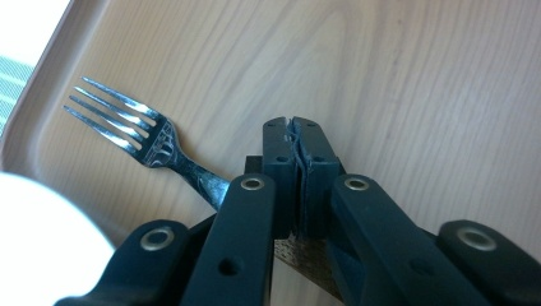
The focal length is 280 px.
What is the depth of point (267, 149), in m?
0.09
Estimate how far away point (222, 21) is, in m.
0.14
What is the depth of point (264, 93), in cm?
12.1
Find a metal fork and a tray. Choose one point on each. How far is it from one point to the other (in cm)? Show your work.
Metal fork: at (160, 153), depth ≈ 12.6 cm
Tray: at (412, 78), depth ≈ 10.6 cm
Difference across the image ≈ 10.9 cm
Depth difference = 12.6 - 10.6 = 2.0 cm
Straight-line distance = √(difference across the image² + depth difference²) = √(10.9² + 2.0²) = 11.1 cm
